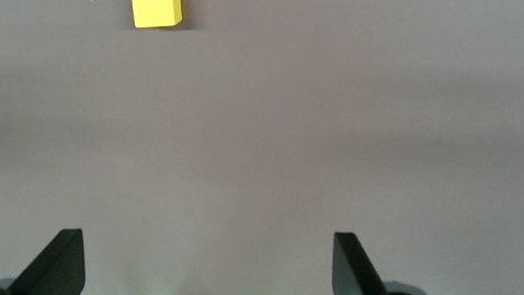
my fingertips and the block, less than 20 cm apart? Nope.
